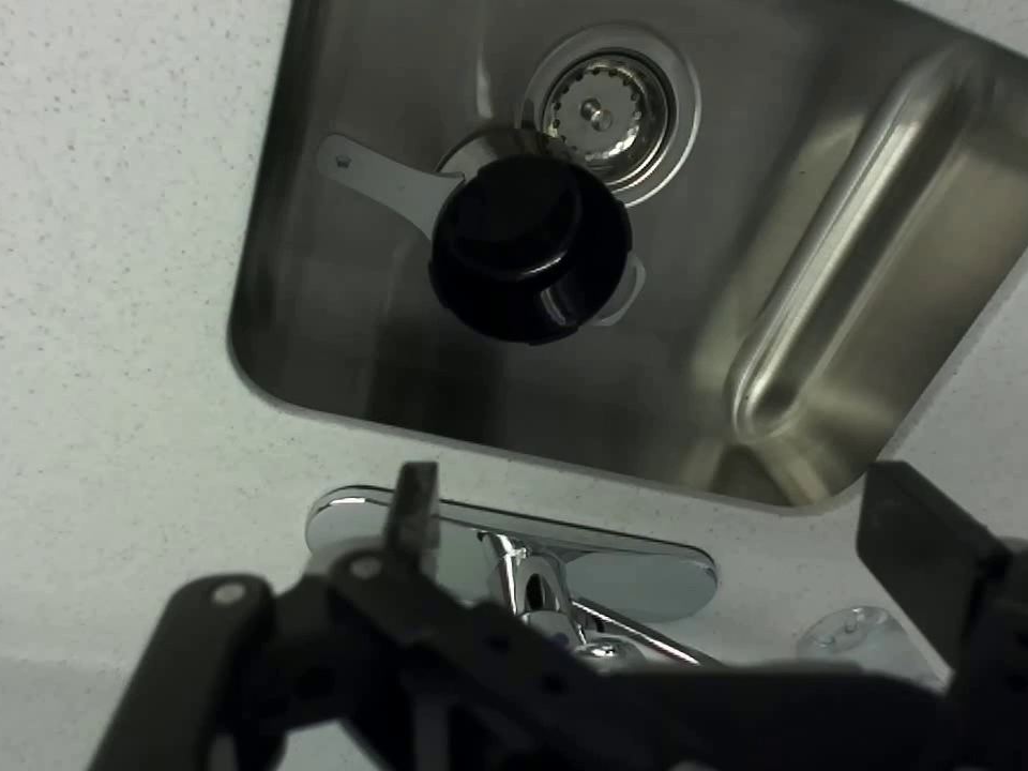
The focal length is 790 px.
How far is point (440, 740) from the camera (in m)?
0.099
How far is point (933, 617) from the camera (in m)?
0.134
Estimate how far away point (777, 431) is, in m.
0.579
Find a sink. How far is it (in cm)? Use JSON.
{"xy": [640, 390], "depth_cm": 59.8}
